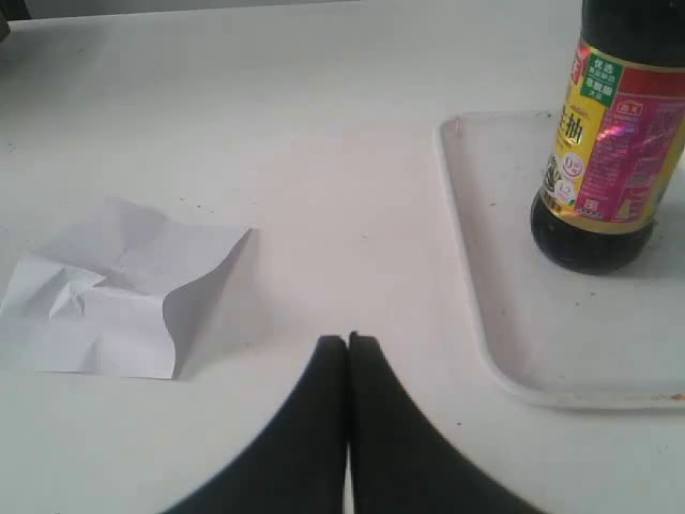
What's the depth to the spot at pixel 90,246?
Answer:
34 cm.
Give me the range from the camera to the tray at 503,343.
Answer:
28 cm.
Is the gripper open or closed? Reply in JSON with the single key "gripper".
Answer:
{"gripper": "closed"}
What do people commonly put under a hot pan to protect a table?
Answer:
a trivet
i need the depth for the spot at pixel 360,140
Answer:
43 cm.
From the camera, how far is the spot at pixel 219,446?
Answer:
24 cm.
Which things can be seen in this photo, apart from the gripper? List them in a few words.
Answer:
crumpled paper, labelled bottle, white tray, white tabletop
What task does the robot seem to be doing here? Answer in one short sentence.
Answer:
It may be tidying a table, though the photo doesn't make the task certain.
